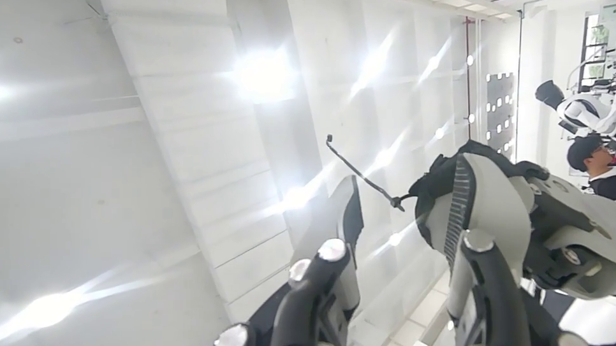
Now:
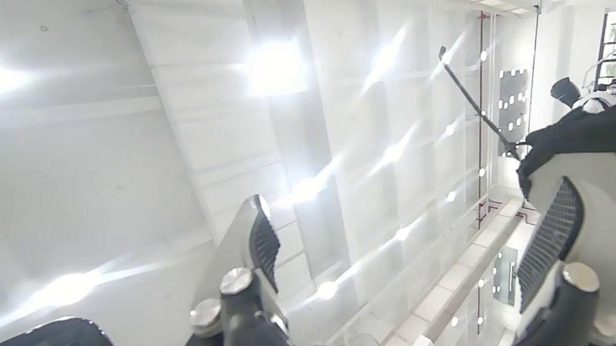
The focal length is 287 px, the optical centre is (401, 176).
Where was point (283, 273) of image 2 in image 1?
[275, 283]
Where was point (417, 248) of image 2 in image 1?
[410, 253]
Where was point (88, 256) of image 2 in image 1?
[70, 274]
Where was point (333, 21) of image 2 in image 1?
[320, 28]
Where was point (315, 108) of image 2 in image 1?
[304, 115]
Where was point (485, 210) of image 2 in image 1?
hidden
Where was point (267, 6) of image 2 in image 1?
[252, 15]
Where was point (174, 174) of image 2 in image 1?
[159, 187]
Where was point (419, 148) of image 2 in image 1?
[409, 152]
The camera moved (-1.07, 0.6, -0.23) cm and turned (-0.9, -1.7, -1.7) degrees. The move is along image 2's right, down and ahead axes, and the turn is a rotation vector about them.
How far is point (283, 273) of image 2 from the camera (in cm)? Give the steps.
In image 1: (275, 283)
Lens distortion: small
Corrected for the turn = (275, 283) rotated by (0.9, 1.7, 1.7) degrees = (283, 273)
Parallax in x = 283 - 283 = 0 px, too small to triangulate
Depth by eye ≈ 358.5 cm
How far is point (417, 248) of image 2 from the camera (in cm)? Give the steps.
In image 1: (410, 253)
Lens distortion: small
Corrected for the turn = (410, 253) rotated by (0.9, 1.7, 1.7) degrees = (416, 249)
Parallax in x = 416 - 417 = -1 px, too small to triangulate
Depth by eye ≈ 616.1 cm
